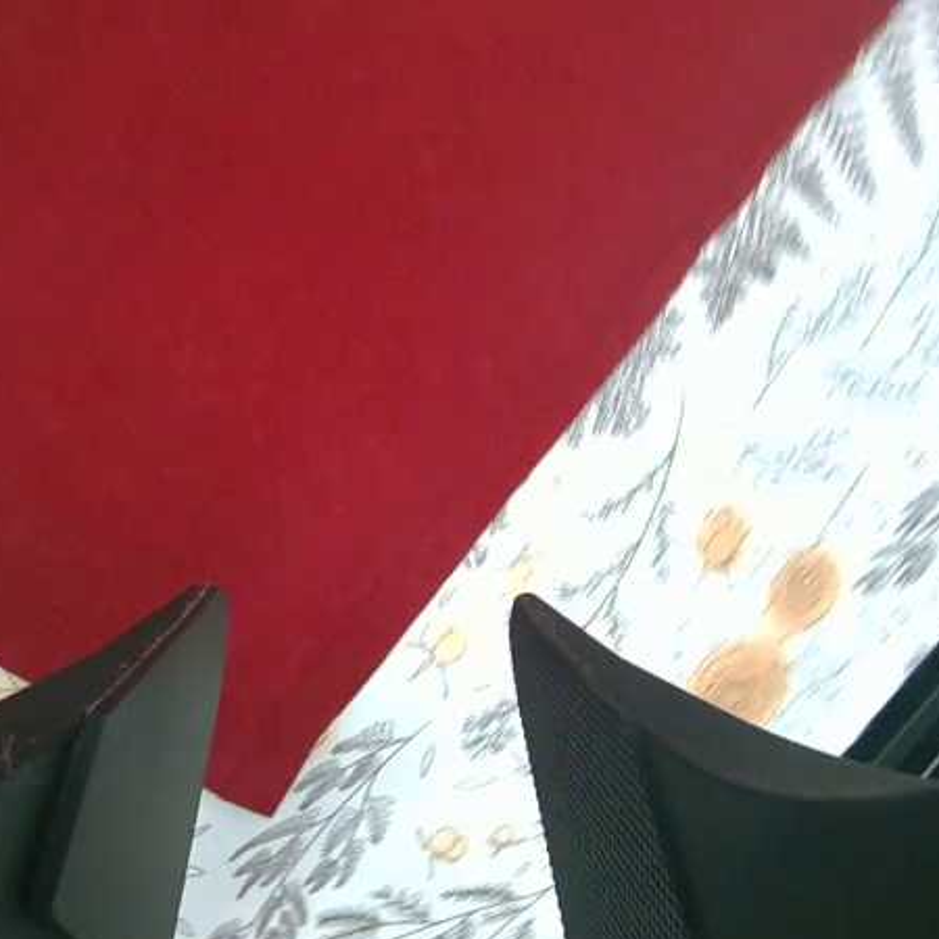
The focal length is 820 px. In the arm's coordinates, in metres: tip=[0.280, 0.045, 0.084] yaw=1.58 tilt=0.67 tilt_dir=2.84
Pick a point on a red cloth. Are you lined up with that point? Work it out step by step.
Red cloth: at (124, 301)
Going straight down, the gripper lands at: (299, 510)
Offset right in the picture ≈ -0.042 m
Offset up in the picture ≈ 0.054 m
Picture right, in the arm's axes = (cos(yaw), sin(yaw)) = (cos(1.58), sin(1.58)) = (-0.009, 1.000)
Picture up, in the arm's axes = (-sin(yaw), cos(yaw)) = (-1.000, -0.009)
Move = offset right × picture right + offset up × picture up = -0.042 × (-0.009, 1.000) + 0.054 × (-1.000, -0.009) = (-0.054, -0.042) m
Goal = tip + move = (0.280, 0.045) + (-0.054, -0.042) = (0.226, 0.003) m
Distance to move = √((-0.054)² + (-0.042)²) = 0.068 m
Lined up (within 0.02 m)? 0.068 ≥ 0.02, so no
